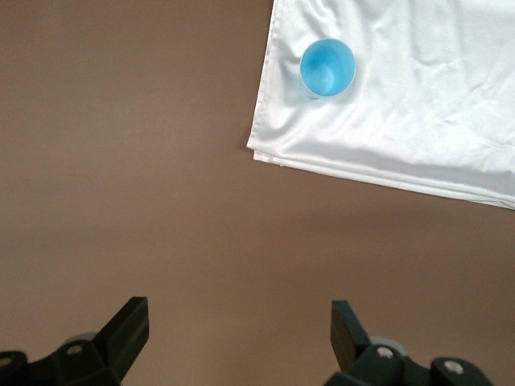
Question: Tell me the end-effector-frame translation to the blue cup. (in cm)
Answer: 11.6 cm to the right, 24.1 cm up, 34.6 cm forward

